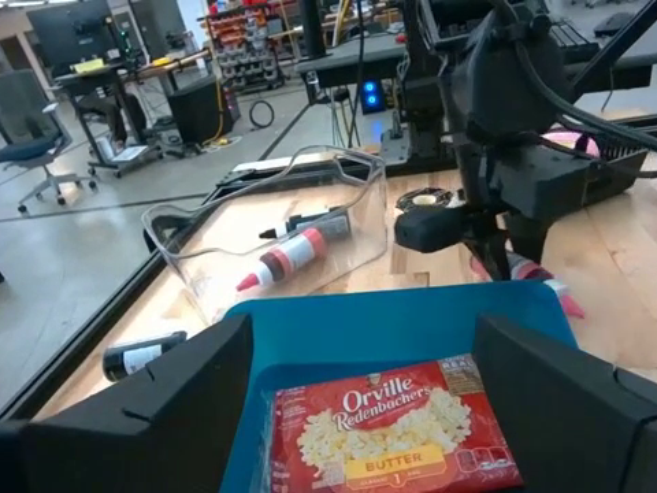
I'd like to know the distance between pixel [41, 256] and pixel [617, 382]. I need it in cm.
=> 361.9cm
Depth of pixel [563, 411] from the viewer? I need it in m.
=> About 0.073m from the camera.
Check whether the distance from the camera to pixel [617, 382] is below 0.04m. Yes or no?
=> no
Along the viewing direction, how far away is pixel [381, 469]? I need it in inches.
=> Maybe 10.8in.
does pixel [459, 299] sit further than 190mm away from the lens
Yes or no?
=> yes
